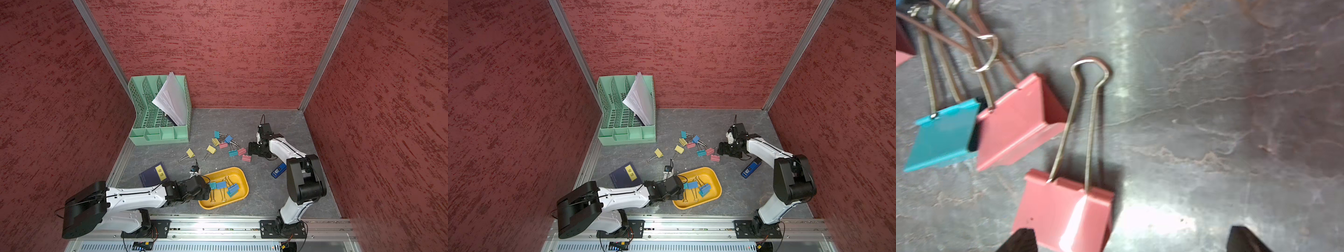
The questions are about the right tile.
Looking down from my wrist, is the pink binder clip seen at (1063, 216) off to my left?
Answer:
Yep.
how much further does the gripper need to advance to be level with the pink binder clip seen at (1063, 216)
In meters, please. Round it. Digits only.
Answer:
0.03
